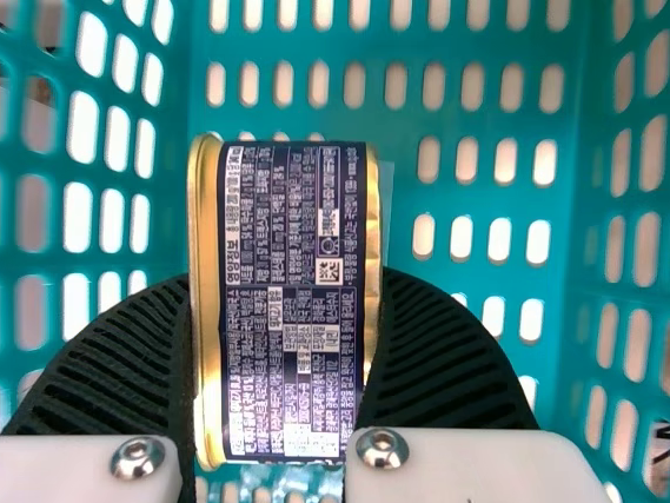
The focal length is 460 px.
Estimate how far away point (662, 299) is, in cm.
15.7
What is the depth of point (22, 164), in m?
0.149
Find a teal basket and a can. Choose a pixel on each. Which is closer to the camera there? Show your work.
Teal basket: at (529, 120), depth ≈ 21.8 cm
Can: at (286, 230), depth ≈ 11.0 cm
Depths: 11.0 < 21.8
Answer: can
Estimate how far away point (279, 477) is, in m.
0.246
